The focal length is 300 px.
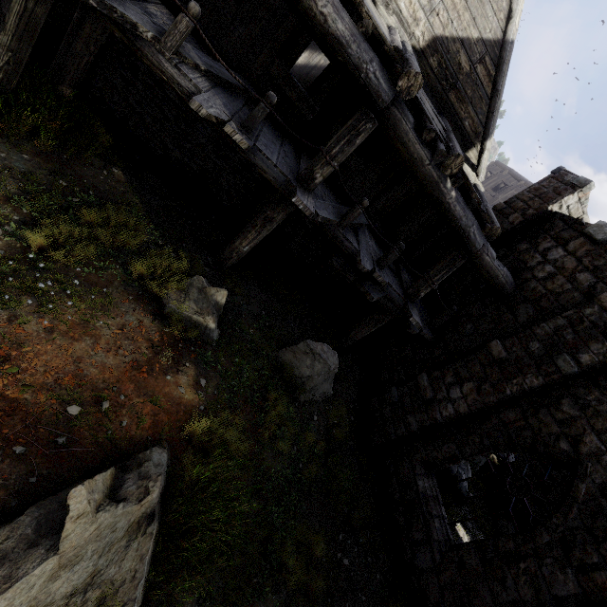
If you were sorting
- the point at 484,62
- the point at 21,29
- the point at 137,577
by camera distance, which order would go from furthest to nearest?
the point at 484,62 → the point at 21,29 → the point at 137,577

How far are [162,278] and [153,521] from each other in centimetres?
369

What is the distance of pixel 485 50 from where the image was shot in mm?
6801

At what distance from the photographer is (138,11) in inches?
175

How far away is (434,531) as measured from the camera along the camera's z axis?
6.65 metres

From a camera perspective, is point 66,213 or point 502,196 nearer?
point 66,213

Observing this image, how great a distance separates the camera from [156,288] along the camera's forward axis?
5074mm

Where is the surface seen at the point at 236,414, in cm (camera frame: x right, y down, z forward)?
(-112, 187, 509)

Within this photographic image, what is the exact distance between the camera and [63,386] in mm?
3520

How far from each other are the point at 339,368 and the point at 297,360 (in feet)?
7.31

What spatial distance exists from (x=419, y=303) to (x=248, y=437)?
6916 millimetres

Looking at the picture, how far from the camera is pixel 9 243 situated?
4.14 m

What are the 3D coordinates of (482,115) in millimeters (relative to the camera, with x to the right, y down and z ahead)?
(4480, -4718, 7605)

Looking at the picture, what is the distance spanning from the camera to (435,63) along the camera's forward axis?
22.8 feet

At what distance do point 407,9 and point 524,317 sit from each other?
297 inches

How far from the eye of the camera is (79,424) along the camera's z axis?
3.38 metres

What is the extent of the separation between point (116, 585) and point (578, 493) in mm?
7259

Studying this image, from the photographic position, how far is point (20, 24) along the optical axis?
14.4ft

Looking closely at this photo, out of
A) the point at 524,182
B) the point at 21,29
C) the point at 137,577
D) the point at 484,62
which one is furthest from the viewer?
the point at 524,182

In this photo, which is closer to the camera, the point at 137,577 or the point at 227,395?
the point at 137,577

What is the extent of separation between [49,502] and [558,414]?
8.31m

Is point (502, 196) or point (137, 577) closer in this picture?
point (137, 577)

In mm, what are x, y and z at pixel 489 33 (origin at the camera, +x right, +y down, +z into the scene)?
(4061, -5880, 6613)
